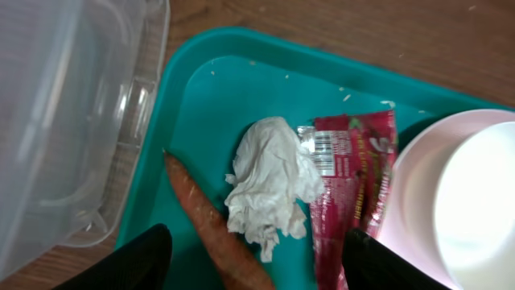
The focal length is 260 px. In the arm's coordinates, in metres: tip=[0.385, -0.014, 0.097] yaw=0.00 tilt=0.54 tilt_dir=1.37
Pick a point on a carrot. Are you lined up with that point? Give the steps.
Carrot: pixel (244, 275)
Going straight down, the gripper lands at: (243, 207)
Error right in the picture ≈ 0.002 m
Error up in the picture ≈ -0.042 m
Picture right, in the arm's axes = (cos(yaw), sin(yaw)) = (cos(0.00), sin(0.00)) = (1.000, 0.000)
Picture up, in the arm's axes = (-sin(yaw), cos(yaw)) = (0.000, 1.000)
Move = error right × picture right + error up × picture up = 0.002 × (1.000, 0.000) + (-0.042) × (0.000, 1.000) = (0.002, -0.042) m
New position = tip + move = (0.385, -0.014) + (0.002, -0.042) = (0.387, -0.056) m
Length of the move = √(0.002² + (-0.042)²) = 0.042 m
Lined up (within 0.02 m)? 0.042 ≥ 0.02, so no
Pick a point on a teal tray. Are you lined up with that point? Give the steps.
Teal tray: pixel (244, 76)
Going straight down, the gripper lands at: (243, 207)
Error right in the picture ≈ 0.001 m
Error up in the picture ≈ 0.092 m
Picture right, in the arm's axes = (cos(yaw), sin(yaw)) = (cos(0.00), sin(0.00)) = (1.000, 0.000)
Picture up, in the arm's axes = (-sin(yaw), cos(yaw)) = (0.000, 1.000)
Move = error right × picture right + error up × picture up = 0.001 × (1.000, 0.000) + 0.092 × (0.000, 1.000) = (0.001, 0.092) m
New position = tip + move = (0.385, -0.014) + (0.001, 0.092) = (0.386, 0.078) m
Length of the move = √(0.001² + 0.092²) = 0.092 m
Lined up (within 0.02 m)? 0.092 ≥ 0.02, so no
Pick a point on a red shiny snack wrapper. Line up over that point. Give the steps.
Red shiny snack wrapper: pixel (355, 154)
Going straight down, the gripper lands at: (243, 207)
Error right in the picture ≈ 0.076 m
Error up in the picture ≈ 0.035 m
Picture right, in the arm's axes = (cos(yaw), sin(yaw)) = (cos(0.00), sin(0.00)) = (1.000, 0.000)
Picture up, in the arm's axes = (-sin(yaw), cos(yaw)) = (0.000, 1.000)
Move = error right × picture right + error up × picture up = 0.076 × (1.000, 0.000) + 0.035 × (0.000, 1.000) = (0.076, 0.035) m
New position = tip + move = (0.385, -0.014) + (0.076, 0.035) = (0.461, 0.021) m
Length of the move = √(0.076² + 0.035²) = 0.084 m
Lined up before moving (within 0.02 m)? 0.084 ≥ 0.02, so no
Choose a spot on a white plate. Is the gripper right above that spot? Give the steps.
White plate: pixel (475, 210)
Going straight down, the gripper lands at: (243, 207)
Error right in the picture ≈ 0.183 m
Error up in the picture ≈ -0.007 m
Picture right, in the arm's axes = (cos(yaw), sin(yaw)) = (cos(0.00), sin(0.00)) = (1.000, 0.000)
Picture up, in the arm's axes = (-sin(yaw), cos(yaw)) = (0.000, 1.000)
Move = error right × picture right + error up × picture up = 0.183 × (1.000, 0.000) + (-0.007) × (0.000, 1.000) = (0.183, -0.007) m
New position = tip + move = (0.385, -0.014) + (0.183, -0.007) = (0.568, -0.021) m
Length of the move = √(0.183² + (-0.007)²) = 0.183 m
Lined up (within 0.02 m)? 0.183 ≥ 0.02, so no
